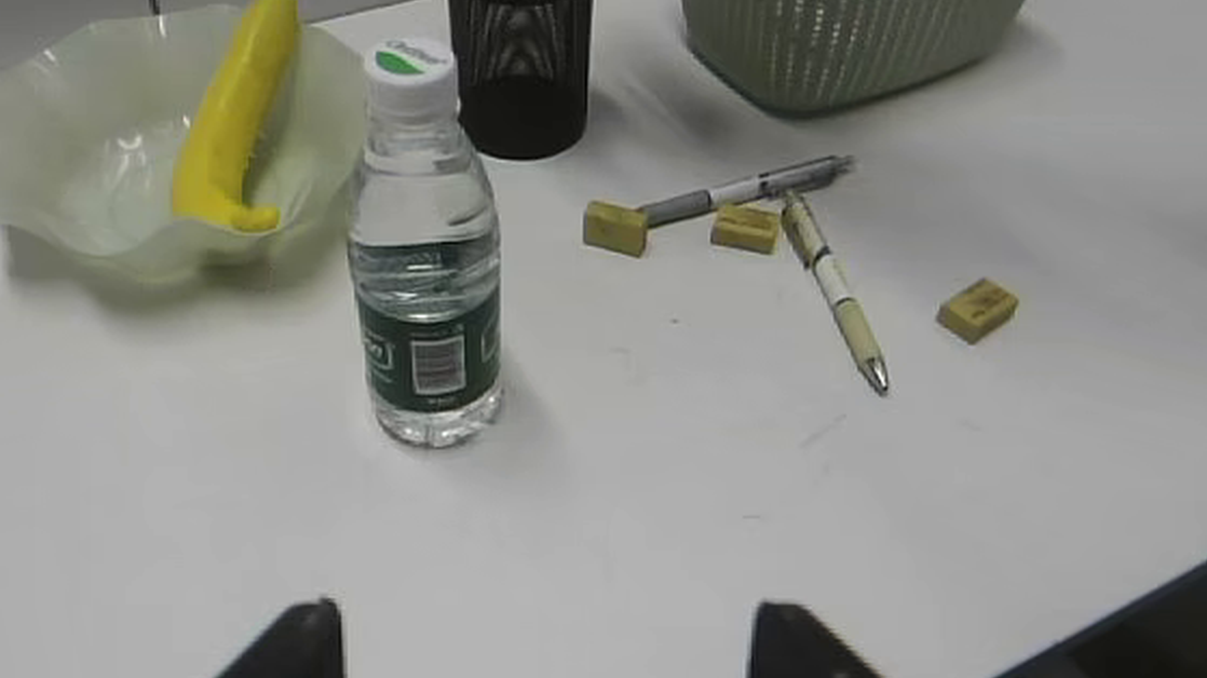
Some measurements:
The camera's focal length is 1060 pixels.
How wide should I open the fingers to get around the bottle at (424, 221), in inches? That'd be about 2.1 in.
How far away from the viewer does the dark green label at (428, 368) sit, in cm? Looks like 41.7 cm.
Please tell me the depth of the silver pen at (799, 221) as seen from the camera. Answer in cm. I'd say 54.4 cm.
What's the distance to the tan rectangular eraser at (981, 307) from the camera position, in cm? The camera is 49.6 cm from the tan rectangular eraser at (981, 307).
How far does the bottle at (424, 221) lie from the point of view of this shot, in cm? Around 37.4 cm.
